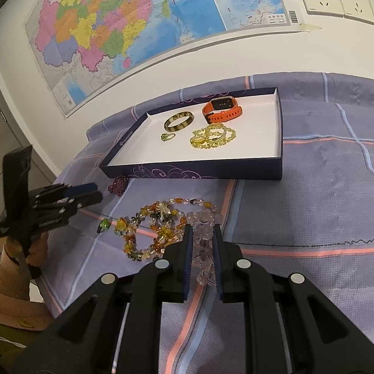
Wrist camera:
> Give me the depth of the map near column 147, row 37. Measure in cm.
approx. 31.0 cm
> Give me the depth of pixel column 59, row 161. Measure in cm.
approx. 111.5 cm
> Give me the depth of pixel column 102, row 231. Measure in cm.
approx. 22.7 cm
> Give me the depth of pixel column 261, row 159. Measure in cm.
approx. 15.5 cm
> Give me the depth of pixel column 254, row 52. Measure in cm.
approx. 27.0 cm
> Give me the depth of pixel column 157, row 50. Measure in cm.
approx. 33.4 cm
